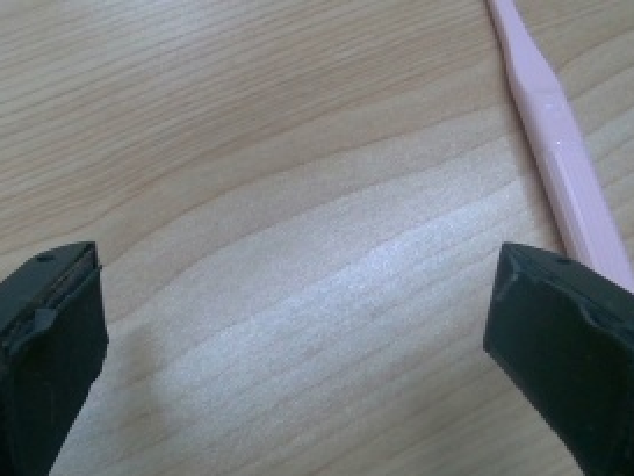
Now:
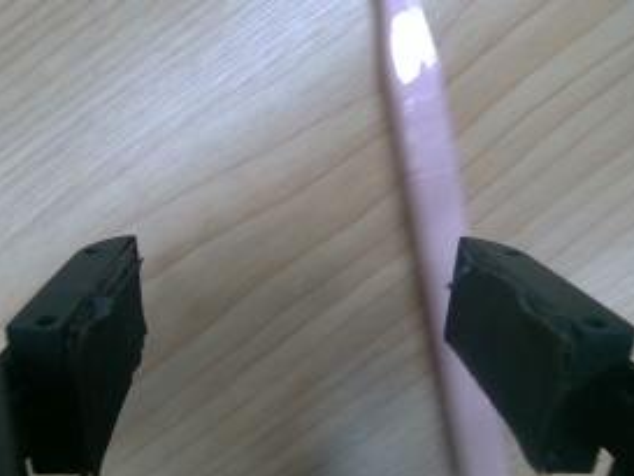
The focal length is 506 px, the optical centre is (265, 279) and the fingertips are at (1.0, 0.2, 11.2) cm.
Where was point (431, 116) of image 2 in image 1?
[561, 120]
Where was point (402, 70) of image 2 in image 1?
[528, 86]
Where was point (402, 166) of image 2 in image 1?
[536, 155]
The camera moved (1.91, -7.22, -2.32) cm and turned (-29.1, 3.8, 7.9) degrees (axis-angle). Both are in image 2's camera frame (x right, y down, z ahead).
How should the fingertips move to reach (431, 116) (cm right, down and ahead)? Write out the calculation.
In image 1: (561, 120)
Lens distortion: small
With the camera's turn undone = (561, 120) rotated by (29.1, -3.8, -7.9) degrees = (571, -298)
Disparity in y = -298 − 116 = -414 px
Pixels from centre = -298 − 279 = -577 px
Depth = (focal length × move down − pixels from centre × move ahead) ÷ disparity = (506 × (-7.22) − (-577) × (-2.32)) ÷ (-414) = (-3653.32 − 1338.64) ÷ (-414) = -4991.96 ÷ (-414) = 12.1 cm
Right of the camera = (x − centre x) × depth ÷ focal length = (431 − 265) × 12.1 ÷ 506 = 4.0 cm
Down from the camera = (y − centre y) × depth ÷ focal length = (116 − 279) × 12.1 ÷ 506 = -3.9 cm
Offset = (right, down, depth) − fingertips = (4.0, -3.9, 12.1) − (1.0, 0.2, 11.2) = (3.0, -4.1, 0.9) cm
Between the fingers? no
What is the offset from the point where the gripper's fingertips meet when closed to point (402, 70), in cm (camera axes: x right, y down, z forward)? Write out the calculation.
In image 1: (528, 86)
Lens distortion: small
With the camera's turn undone = (528, 86) rotated by (29.1, -3.8, -7.9) degrees = (534, -361)
Disparity in y = -361 − 70 = -431 px
Pixels from centre = -361 − 279 = -640 px
Depth = (focal length × move down − pixels from centre × move ahead) ÷ disparity = (506 × (-7.22) − (-640) × (-2.32)) ÷ (-431) = (-3653.32 − 1484.8) ÷ (-431) = -5138.12 ÷ (-431) = 11.9 cm
Right of the camera = (x − centre x) × depth ÷ focal length = (402 − 265) × 11.9 ÷ 506 = 3.2 cm
Down from the camera = (y − centre y) × depth ÷ focal length = (70 − 279) × 11.9 ÷ 506 = -4.9 cm
Offset = (right, down, depth) − fingertips = (3.2, -4.9, 11.9) − (1.0, 0.2, 11.2) = (2.2, -5.1, 0.7) cm
Between the fingers? no
